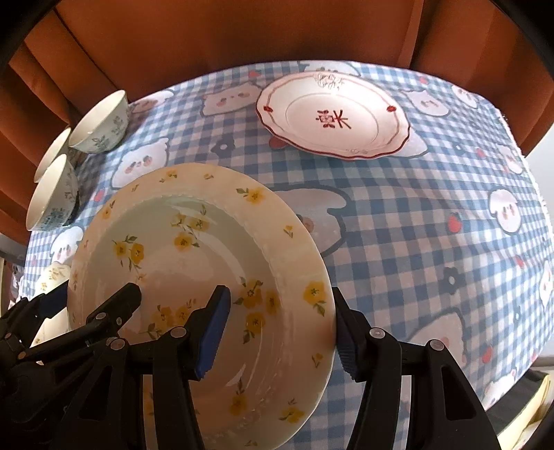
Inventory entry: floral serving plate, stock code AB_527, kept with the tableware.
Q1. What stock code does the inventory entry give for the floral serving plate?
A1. The stock code given for the floral serving plate is AB_527.

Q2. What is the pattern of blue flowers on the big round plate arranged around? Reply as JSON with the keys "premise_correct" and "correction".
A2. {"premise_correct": false, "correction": "The flowers on the big round plate are yellow, not blue, and they are scattered over its rim and centre."}

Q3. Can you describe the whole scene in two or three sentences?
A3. A table with a blue and white checked covering holds a large round plate with a yellow flower pattern, a smaller oval dish with a red rim, and some pale cups lying on their sides at the left. Black gripper fingers reach in from the bottom of the view. Brown upholstery, partly patterned, is visible beyond the table.

Q4. In three-dimensional space, how far apart are the red-trimmed plate @ (332, 117) and the spot at pixel (412, 300) (mm)?
A4. about 222 millimetres

Q5. Estimate the distance between the camera and the desk @ (432, 221). Report lengths in mm.
A5. about 178 millimetres

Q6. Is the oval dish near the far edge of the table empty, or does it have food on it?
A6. The oval dish is empty, with only its printed decoration showing.

